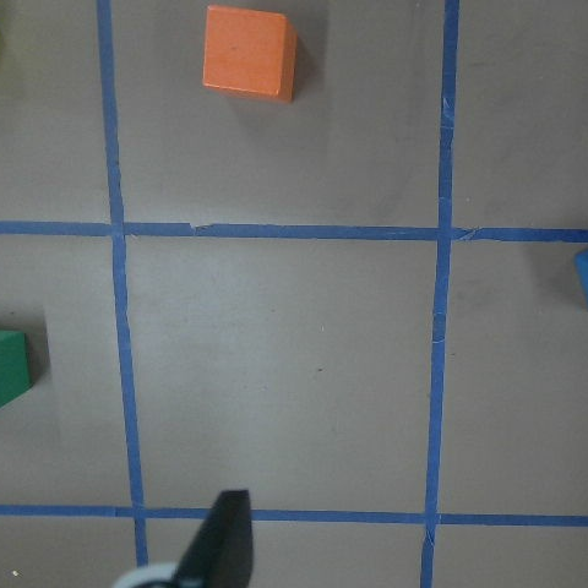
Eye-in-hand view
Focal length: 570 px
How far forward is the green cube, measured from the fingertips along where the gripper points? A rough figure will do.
26 centimeters

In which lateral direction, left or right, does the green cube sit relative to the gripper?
left

